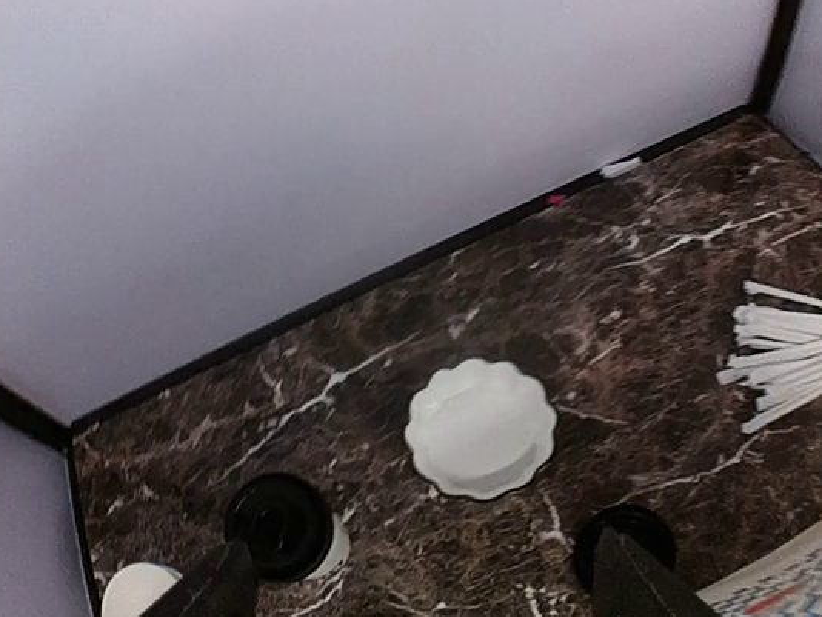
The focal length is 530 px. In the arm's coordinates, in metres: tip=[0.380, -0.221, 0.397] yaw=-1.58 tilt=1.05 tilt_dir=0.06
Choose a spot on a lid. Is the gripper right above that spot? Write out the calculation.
Lid: pixel (279, 513)
Spot straight below the gripper: (478, 608)
Offset right in the picture ~ -0.141 m
Offset up in the picture ~ 0.069 m
Picture right, in the arm's axes = (cos(yaw), sin(yaw)) = (cos(-1.58), sin(-1.58)) = (-0.009, -1.000)
Picture up, in the arm's axes = (-sin(yaw), cos(yaw)) = (1.000, -0.009)
Move = offset right * picture right + offset up * picture up = -0.141 * (-0.009, -1.000) + 0.069 * (1.000, -0.009) = (0.070, 0.140) m
Target = tip + move = (0.380, -0.221) + (0.070, 0.140) = (0.450, -0.081) m
Distance to move = sqrt(0.070**2 + 0.140**2) = 0.157 m
Lined up (within 0.02 m)? 0.157 >= 0.02, so no
